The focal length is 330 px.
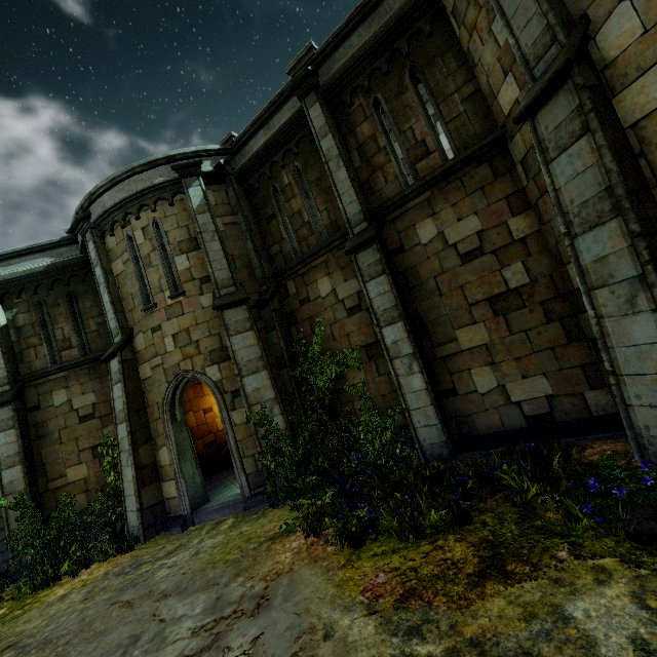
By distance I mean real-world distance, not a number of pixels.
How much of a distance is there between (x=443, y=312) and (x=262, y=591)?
594 centimetres

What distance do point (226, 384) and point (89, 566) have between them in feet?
17.2

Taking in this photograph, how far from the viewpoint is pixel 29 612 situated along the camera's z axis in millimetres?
6707

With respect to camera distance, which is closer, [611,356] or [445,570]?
[445,570]

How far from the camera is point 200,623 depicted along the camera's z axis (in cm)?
434

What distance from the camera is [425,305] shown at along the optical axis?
7492 mm

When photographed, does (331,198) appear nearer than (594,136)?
No

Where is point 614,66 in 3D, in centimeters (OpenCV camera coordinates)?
(373, -342, 428)

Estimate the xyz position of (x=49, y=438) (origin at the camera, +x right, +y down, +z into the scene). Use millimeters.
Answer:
(-9134, 3617, 10766)

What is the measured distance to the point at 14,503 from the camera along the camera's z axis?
949cm

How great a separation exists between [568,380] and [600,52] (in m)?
4.94

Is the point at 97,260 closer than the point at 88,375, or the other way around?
the point at 97,260

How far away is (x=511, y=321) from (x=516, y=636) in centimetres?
508

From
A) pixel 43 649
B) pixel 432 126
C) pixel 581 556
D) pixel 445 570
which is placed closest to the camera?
pixel 581 556

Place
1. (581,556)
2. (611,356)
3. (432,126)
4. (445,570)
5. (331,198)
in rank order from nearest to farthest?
(581,556) → (445,570) → (611,356) → (432,126) → (331,198)

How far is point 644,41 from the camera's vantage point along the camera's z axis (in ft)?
13.1

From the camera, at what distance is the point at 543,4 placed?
4.55 metres

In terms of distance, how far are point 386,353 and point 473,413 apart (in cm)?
219

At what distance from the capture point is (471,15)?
621 cm

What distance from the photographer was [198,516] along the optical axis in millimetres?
8859

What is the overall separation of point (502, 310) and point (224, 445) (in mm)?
14641

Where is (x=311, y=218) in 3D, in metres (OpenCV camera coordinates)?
(-0.48, -3.13, 9.30)

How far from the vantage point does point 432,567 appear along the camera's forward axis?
12.6 feet
